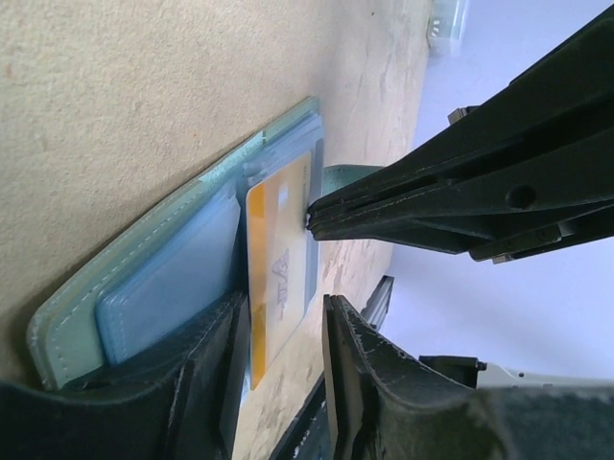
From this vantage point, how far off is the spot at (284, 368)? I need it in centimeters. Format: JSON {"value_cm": 24.4}
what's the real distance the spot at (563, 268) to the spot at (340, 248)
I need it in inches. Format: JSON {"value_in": 20.8}
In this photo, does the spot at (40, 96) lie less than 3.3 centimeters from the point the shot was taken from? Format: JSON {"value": false}
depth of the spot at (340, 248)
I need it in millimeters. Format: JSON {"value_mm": 319}
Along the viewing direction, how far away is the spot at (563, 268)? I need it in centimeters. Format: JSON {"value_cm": 67.0}
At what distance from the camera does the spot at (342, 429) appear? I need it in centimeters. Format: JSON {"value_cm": 9.9}
